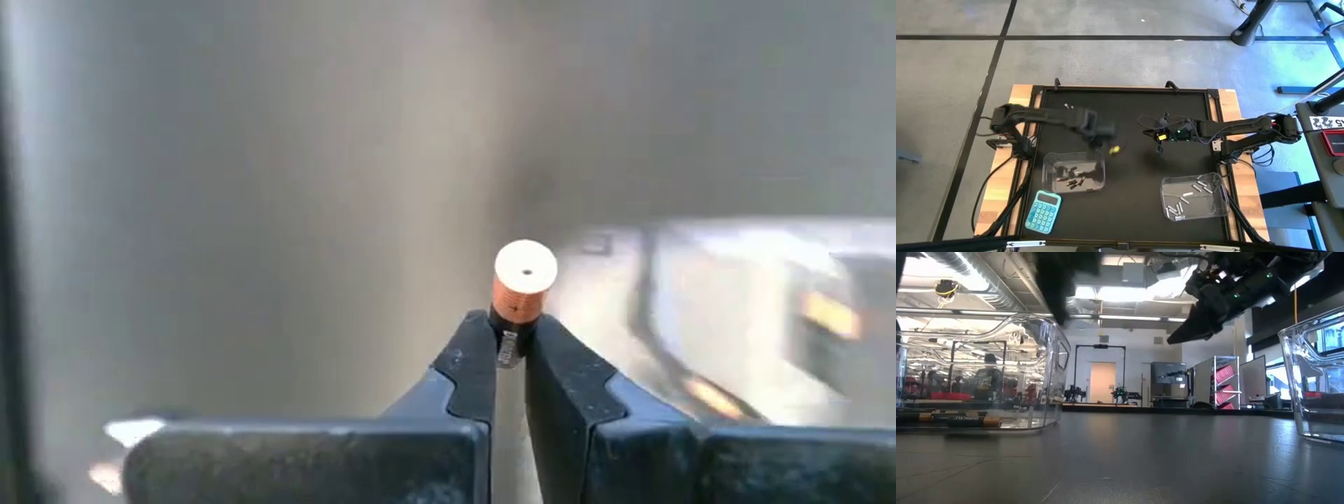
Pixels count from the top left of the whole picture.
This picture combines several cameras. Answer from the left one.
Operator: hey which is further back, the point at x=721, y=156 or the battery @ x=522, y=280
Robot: It would be the point at x=721, y=156.
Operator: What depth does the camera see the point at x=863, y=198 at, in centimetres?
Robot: That's 22.1cm.
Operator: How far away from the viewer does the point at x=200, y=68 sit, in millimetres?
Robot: About 259mm.
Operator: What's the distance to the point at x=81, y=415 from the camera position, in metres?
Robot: Approximately 0.314m.
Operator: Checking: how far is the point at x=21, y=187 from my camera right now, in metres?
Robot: It's about 0.289m away.
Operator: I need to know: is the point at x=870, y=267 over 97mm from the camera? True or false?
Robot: true
